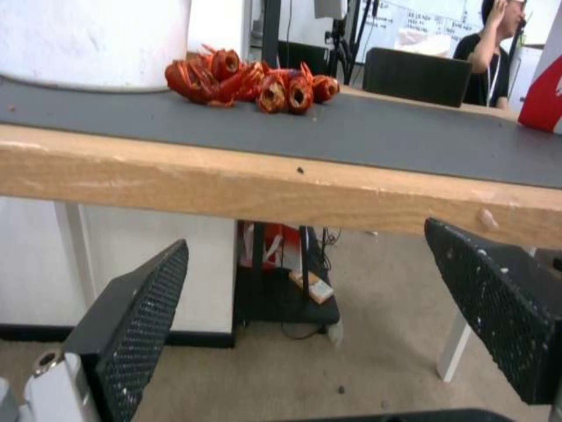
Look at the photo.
- Seen from the camera, which is farther off, point (347, 111) or point (370, 274)?
= point (370, 274)
- Distance from point (372, 387) to point (297, 401)? [millimetres]
= 284
- How much distance separates the camera from point (297, 401)? [millimetres]
= 946
- Based on this photo, what's the distance between point (98, 147) and point (1, 162)? [millimetres]
= 45
